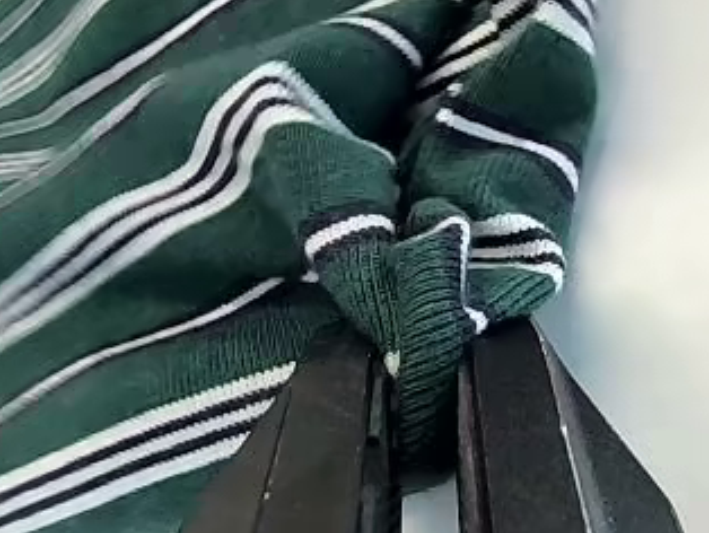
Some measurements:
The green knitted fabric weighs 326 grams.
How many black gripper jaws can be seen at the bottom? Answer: Two
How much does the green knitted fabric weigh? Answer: 326 grams
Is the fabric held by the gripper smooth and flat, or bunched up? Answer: Bunched up
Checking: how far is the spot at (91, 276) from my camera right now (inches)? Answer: It's about 4.9 inches away.
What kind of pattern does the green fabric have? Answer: It has white and black stripes running across it.
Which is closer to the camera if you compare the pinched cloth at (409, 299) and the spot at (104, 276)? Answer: It's the pinched cloth at (409, 299).
